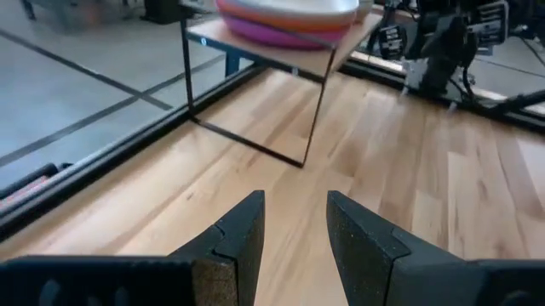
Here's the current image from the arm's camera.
Input: Find the real distance, not the image one, between the pink-purple plate at x=272, y=34 and the orange plate at x=293, y=19.
Output: approx. 0.029 m
Input: Checking: how far is the pink-purple plate at x=272, y=34 from my camera right now?
Output: approx. 0.320 m
Input: Between the point at x=20, y=42 and the orange plate at x=293, y=19, what's closest to the camera?
Output: the orange plate at x=293, y=19
Input: Need to know how much deeper the point at x=453, y=249 is than the point at x=307, y=273.
Output: approx. 0.046 m
Input: Report the depth difference of the point at x=103, y=41 with respect to the point at x=312, y=280.
Output: approx. 2.520 m
Input: How far would I have to move to get from the point at x=307, y=273 to the point at x=228, y=19 in a straight line?
Output: approx. 0.302 m
Input: What's the length of the vector from the point at x=20, y=42 to the point at x=453, y=249?
Output: approx. 3.535 m
